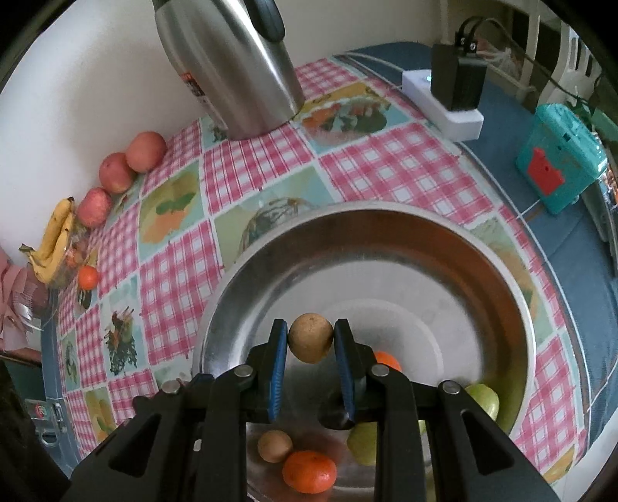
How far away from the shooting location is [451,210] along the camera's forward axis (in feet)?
0.546

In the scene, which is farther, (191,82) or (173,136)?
(173,136)

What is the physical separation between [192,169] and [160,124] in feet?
0.551

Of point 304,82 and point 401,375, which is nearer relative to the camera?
point 401,375

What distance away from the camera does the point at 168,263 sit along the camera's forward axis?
230 millimetres

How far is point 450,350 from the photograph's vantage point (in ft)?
0.446

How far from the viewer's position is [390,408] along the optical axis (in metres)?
0.059

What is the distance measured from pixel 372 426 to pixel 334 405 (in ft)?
0.092

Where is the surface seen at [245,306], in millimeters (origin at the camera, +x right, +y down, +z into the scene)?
(-47, 31, 172)

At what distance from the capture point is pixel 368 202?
0.500 feet

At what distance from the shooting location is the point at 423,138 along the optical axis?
0.194m

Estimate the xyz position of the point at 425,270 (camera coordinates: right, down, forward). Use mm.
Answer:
(84, 4, 154)

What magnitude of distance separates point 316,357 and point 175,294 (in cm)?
17.1

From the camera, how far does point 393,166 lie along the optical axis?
7.60 inches

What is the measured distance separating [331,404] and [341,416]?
0.010 meters

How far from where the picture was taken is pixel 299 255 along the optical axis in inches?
6.81

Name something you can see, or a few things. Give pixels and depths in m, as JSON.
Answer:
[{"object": "power strip", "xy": [462, 124], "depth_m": 0.164}, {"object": "small tan fruit", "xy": [274, 445], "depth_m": 0.127}, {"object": "tan round fruit", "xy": [311, 337], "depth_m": 0.113}]

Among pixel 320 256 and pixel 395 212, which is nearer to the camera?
pixel 395 212
